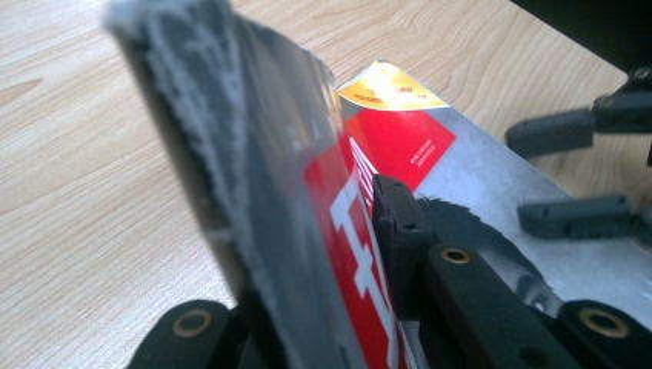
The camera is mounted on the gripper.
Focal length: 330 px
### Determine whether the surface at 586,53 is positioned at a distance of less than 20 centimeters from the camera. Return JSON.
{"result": false}

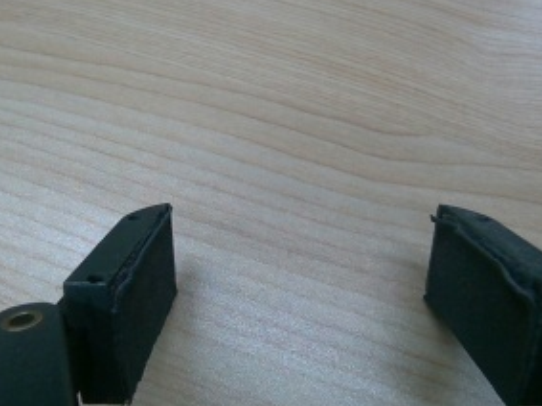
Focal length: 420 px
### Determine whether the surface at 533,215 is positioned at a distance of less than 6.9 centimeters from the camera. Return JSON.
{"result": false}

